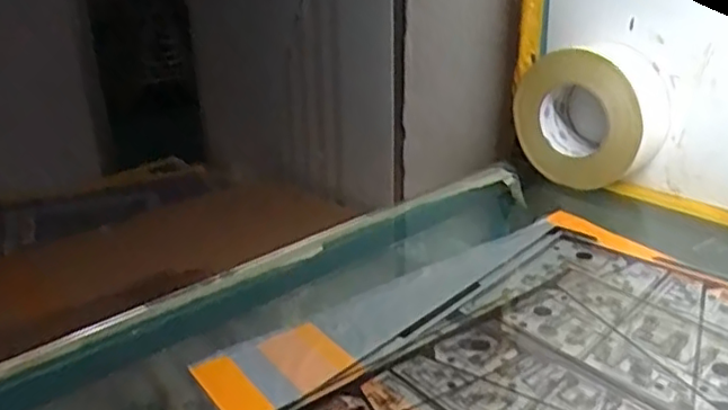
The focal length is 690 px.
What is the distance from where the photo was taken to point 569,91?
29.21 inches

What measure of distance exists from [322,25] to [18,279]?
2.119 ft

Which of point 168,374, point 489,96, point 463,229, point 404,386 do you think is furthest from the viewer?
point 489,96

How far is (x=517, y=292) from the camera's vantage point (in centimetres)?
53.2

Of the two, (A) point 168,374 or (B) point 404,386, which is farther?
(A) point 168,374

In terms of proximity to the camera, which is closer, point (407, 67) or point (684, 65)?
point (684, 65)

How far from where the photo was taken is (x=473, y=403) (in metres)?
0.414

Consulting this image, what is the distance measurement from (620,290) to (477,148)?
0.477 m

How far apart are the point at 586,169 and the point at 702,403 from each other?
0.330 m

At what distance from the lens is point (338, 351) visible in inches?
18.32

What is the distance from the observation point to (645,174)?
2.334ft

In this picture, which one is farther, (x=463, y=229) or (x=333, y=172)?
(x=333, y=172)

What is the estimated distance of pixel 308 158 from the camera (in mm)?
1305

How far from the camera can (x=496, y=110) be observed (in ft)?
3.100

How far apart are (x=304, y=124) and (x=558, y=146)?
2.113ft

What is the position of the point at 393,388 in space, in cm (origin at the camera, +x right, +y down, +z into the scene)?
(1.9, 11.4, 42.8)

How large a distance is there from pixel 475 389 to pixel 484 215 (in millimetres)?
386

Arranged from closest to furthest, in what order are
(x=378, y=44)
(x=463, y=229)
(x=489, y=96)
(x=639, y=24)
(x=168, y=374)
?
1. (x=168, y=374)
2. (x=639, y=24)
3. (x=463, y=229)
4. (x=489, y=96)
5. (x=378, y=44)

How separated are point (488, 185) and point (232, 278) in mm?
322

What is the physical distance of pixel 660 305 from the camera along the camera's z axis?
51.0cm

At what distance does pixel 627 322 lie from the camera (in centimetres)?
49.0

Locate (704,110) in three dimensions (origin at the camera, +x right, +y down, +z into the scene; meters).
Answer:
(0.325, -0.090, 0.654)

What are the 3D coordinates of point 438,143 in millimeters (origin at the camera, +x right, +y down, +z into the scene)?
(111, -91, 1018)
